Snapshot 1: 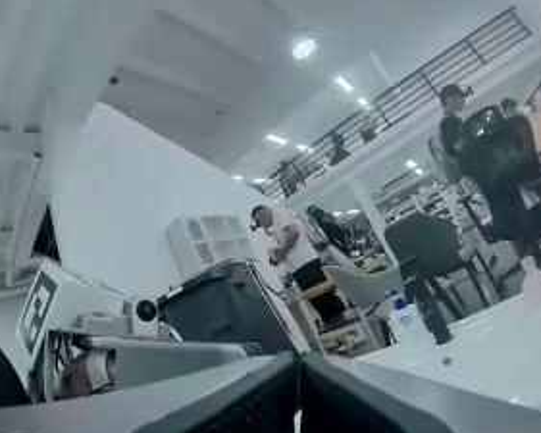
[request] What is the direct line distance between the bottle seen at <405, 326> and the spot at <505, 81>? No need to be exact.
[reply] Approx. 6.9 m
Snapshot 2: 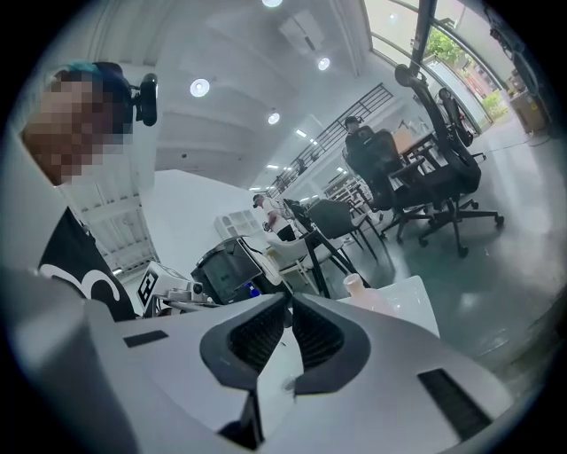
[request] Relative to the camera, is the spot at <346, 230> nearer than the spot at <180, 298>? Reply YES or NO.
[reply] NO
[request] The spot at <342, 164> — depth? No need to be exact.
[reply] Approx. 5.7 m
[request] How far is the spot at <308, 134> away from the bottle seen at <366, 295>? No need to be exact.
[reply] Approx. 7.5 m
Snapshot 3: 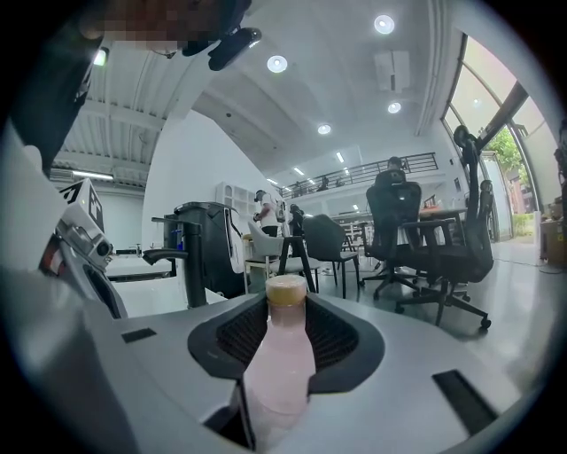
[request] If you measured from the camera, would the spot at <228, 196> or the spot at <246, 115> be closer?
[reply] The spot at <228, 196>
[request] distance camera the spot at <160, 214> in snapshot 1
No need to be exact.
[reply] Approx. 3.2 m
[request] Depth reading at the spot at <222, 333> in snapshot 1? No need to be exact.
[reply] Approx. 1.5 m
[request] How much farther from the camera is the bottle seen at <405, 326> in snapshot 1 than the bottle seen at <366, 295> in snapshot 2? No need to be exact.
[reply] 0.5 m
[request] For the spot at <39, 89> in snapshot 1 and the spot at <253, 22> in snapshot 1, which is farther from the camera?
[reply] The spot at <253, 22> in snapshot 1
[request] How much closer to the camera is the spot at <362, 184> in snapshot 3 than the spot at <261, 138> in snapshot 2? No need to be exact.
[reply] 0.8 m
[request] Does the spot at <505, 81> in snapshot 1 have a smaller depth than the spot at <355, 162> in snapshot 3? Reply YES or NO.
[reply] YES
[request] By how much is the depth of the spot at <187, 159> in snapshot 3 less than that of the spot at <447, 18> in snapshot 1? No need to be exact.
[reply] 3.3 m
